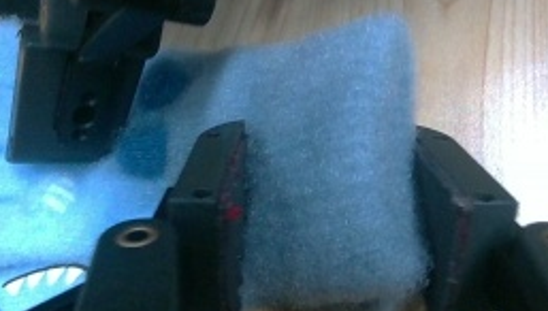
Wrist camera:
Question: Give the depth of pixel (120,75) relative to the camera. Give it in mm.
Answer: 93 mm.

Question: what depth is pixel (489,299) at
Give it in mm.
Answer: 74 mm.

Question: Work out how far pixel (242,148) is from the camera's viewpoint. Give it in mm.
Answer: 88 mm.

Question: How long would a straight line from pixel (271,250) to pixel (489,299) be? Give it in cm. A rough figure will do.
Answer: 4 cm.

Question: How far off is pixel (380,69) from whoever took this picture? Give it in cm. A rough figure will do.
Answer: 9 cm.

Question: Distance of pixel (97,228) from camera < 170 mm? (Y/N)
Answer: Y.

